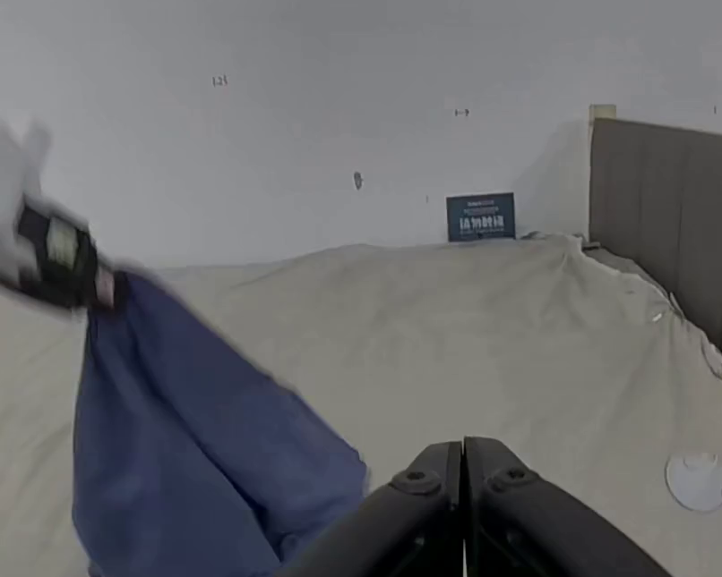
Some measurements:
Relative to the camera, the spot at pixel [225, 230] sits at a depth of 1313 mm.
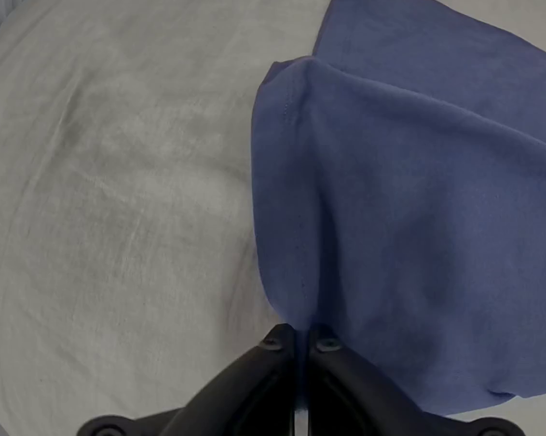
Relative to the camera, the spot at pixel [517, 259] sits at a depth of 104 mm.
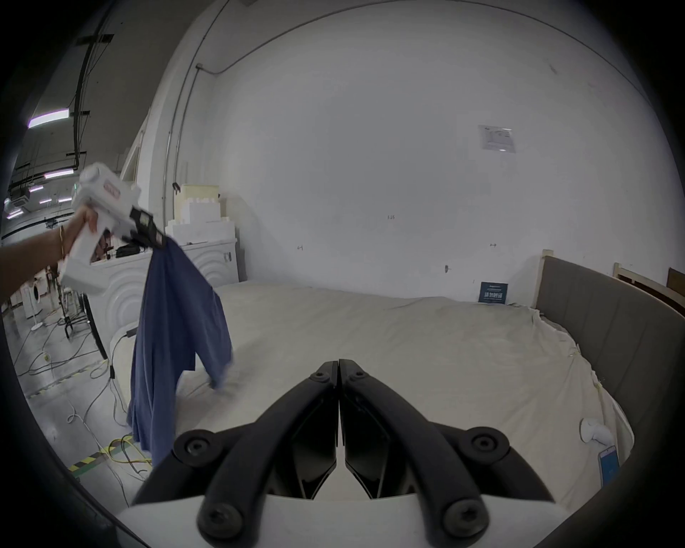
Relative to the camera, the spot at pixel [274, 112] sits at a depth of 1244 mm.
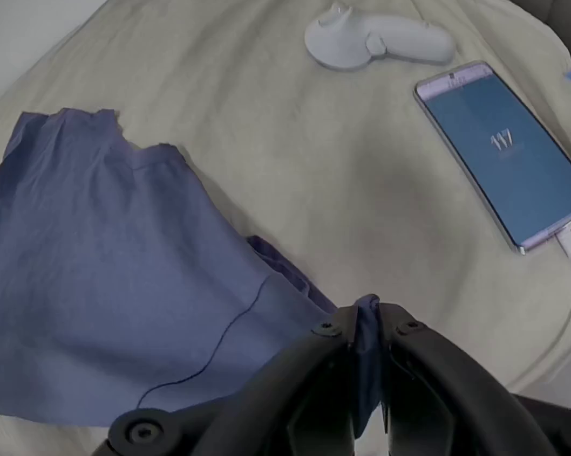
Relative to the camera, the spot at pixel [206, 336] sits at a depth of 195 mm.
